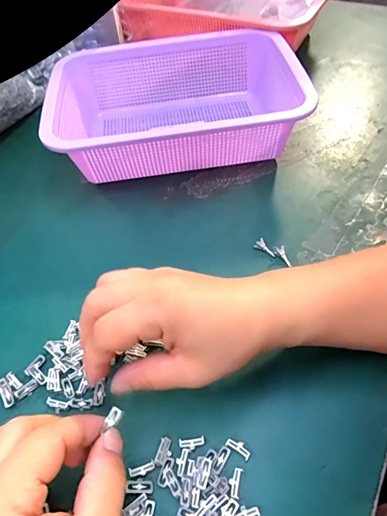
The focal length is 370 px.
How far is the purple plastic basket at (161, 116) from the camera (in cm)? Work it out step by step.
Endpoints: (39, 124), (314, 86)
Real span ~ 31.4 cm
Span in pixels = sqrt((314 - 39)**2 + (124 - 86)**2) = 278 px
Depth = focal length * real span / span in pixels = 370 * 31.4 / 278 = 41.8 cm
